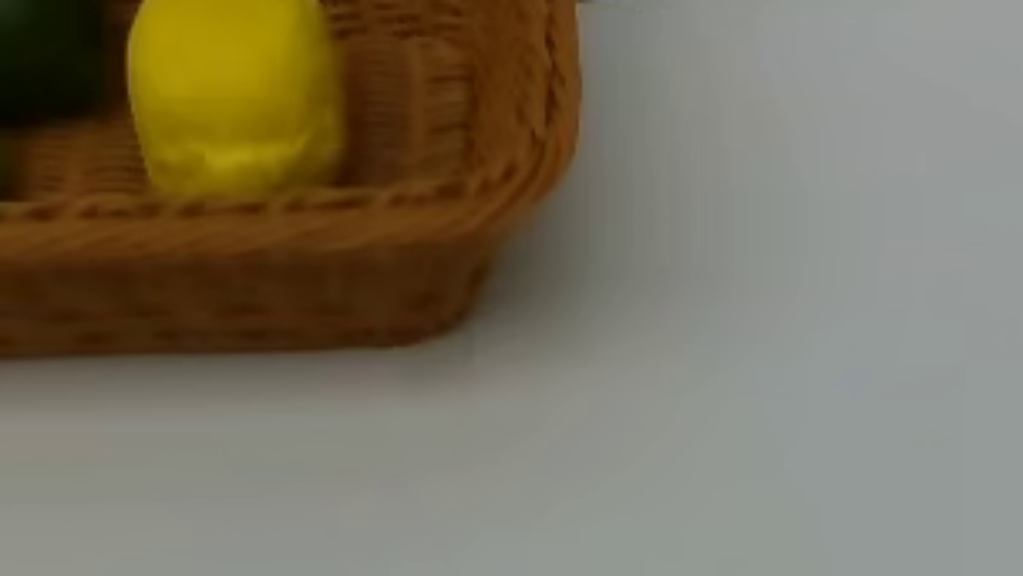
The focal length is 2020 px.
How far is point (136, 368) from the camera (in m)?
0.557
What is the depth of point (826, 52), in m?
0.641
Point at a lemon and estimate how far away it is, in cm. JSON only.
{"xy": [233, 65], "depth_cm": 53.8}
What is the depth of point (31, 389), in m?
0.553
